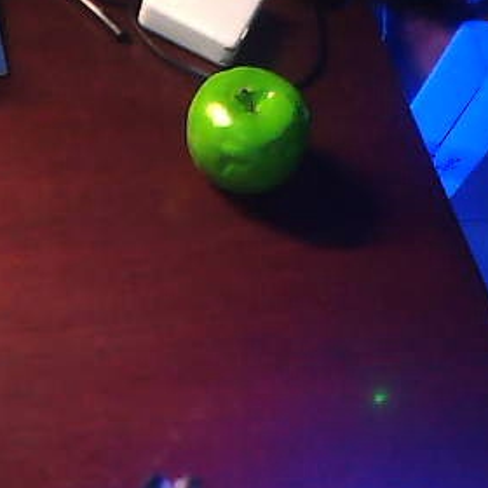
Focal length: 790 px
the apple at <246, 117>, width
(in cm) 7.8 centimeters
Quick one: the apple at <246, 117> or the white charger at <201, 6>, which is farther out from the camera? the white charger
